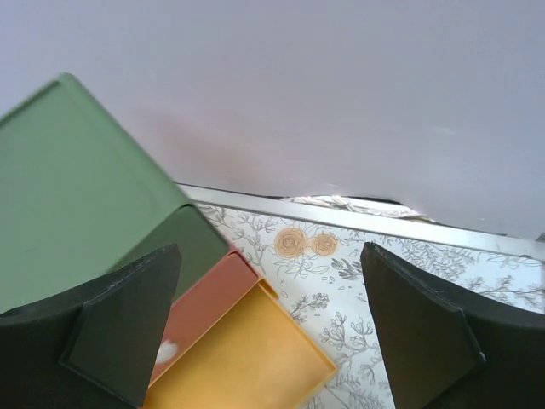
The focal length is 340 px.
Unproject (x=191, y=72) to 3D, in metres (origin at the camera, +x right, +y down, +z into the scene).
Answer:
(-0.075, -0.125, 0.308)

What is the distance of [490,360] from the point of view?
6.2cm

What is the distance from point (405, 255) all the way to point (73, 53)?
39.5cm

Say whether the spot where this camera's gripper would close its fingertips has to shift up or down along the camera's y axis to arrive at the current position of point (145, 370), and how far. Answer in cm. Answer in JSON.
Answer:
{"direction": "down", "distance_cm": 3.5}

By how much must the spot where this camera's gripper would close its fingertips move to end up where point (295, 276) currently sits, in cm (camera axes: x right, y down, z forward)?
(2.6, 5.8, 22.9)

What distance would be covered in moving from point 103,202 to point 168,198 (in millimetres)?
46

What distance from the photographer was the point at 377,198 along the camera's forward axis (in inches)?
16.44

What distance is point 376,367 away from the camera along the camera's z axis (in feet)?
1.032

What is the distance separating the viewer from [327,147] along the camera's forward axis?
1.165ft

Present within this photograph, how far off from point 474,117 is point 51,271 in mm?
311

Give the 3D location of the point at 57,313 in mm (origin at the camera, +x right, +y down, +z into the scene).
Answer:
(-46, 23, 71)

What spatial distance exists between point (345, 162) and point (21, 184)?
29.3 centimetres

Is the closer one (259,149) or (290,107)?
(290,107)

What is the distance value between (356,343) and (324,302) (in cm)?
5.1

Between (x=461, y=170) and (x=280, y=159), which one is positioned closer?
(x=461, y=170)

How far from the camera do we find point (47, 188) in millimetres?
222

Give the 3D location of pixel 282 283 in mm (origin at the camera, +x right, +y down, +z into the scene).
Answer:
(11, 85, 378)

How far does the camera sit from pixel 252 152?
1.307ft

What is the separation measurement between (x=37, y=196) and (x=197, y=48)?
169mm

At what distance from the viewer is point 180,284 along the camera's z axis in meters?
0.227

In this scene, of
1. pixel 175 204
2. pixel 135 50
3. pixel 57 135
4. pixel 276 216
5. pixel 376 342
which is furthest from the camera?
pixel 276 216

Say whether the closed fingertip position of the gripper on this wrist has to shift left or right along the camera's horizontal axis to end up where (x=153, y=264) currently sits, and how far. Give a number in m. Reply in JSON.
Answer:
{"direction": "left", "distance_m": 0.041}

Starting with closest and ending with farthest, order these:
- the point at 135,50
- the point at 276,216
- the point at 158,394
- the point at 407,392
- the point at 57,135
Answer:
the point at 407,392 → the point at 57,135 → the point at 135,50 → the point at 158,394 → the point at 276,216

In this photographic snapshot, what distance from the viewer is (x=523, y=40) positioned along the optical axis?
7.99 inches

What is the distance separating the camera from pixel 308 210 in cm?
42.8

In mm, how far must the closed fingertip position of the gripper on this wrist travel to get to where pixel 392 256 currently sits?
53

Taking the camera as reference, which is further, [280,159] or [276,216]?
[276,216]
